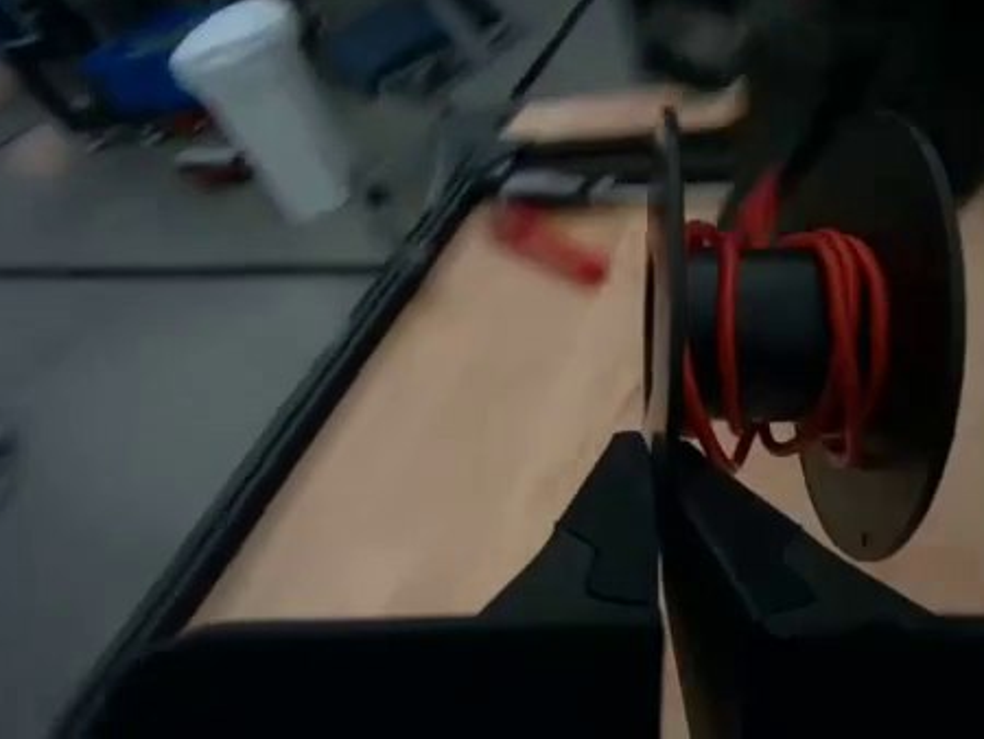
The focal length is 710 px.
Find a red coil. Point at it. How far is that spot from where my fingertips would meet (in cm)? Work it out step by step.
Where the fingertips would meet: at (665, 475), depth ≈ 11.0 cm
Red coil: at (845, 407), depth ≈ 11.6 cm
Ahead = object depth − fingertip depth = 11.6 − 11.0 = 0.6 cm
Right of the fingertips ≈ 3.0 cm
Down from the fingertips ≈ -1.0 cm
Total distance = √(ahead² + right² + down²) = √(0.6² + 3.0² + (-1.0)²) = 3.2 cm
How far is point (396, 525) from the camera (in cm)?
43.0
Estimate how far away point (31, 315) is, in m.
2.552
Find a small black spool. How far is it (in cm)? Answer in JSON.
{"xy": [869, 193], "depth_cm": 12.1}
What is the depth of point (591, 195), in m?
0.604
